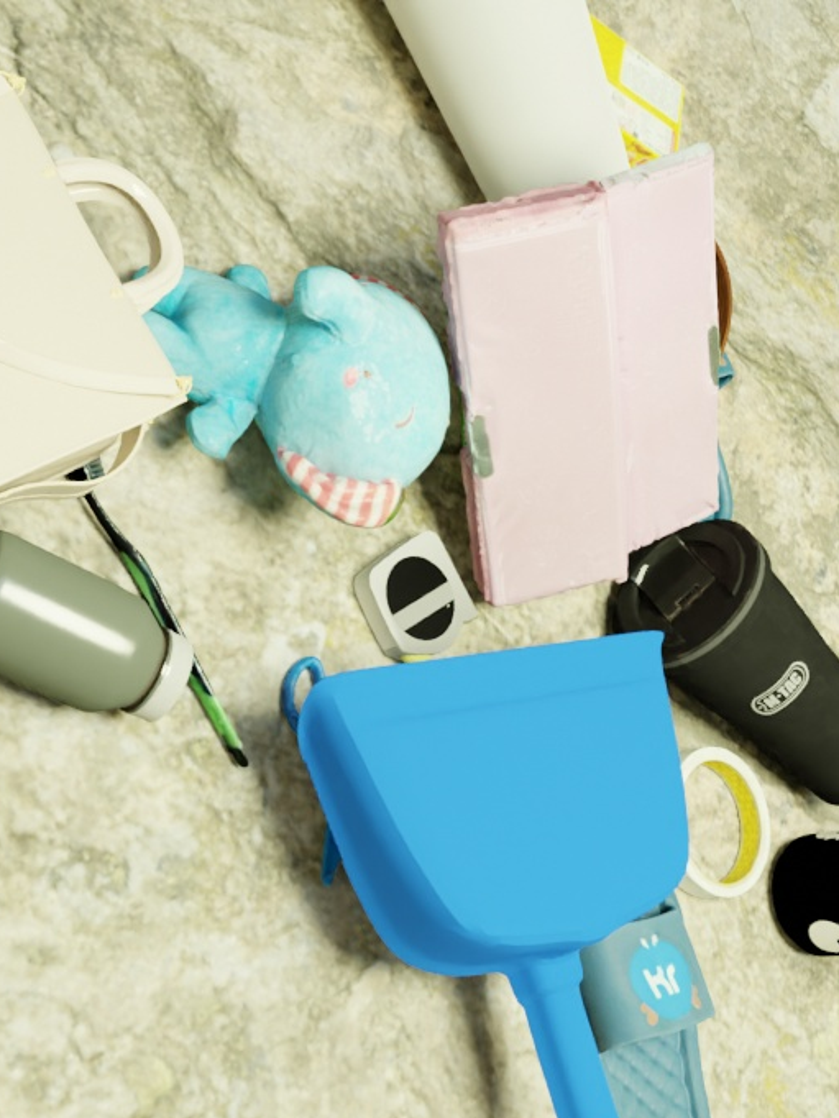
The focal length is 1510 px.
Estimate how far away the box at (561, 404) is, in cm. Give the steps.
Opposite edges: (581, 184), (619, 580)
Physical size ≈ 22.0 cm
Apparent size = √((619 − 581)² + (580 − 184)²) = 398 px
Distance = focal length × physical size / apparent size = 1510 × 22.0 / 398 = 83.5 cm
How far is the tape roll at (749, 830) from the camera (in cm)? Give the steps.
Opposite edges: (726, 748), (727, 899)
Physical size ≈ 9.5 cm
Apparent size = √((727 − 726)² + (899 − 748)²) = 151 px
Distance = focal length × physical size / apparent size = 1510 × 9.5 / 151 = 95.0 cm
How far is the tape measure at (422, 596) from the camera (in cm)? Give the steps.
Opposite edges: (388, 550), (442, 653)
Physical size ≈ 6.5 cm
Apparent size = √((442 − 388)² + (653 − 550)²) = 116 px
Distance = focal length × physical size / apparent size = 1510 × 6.5 / 116 = 84.6 cm
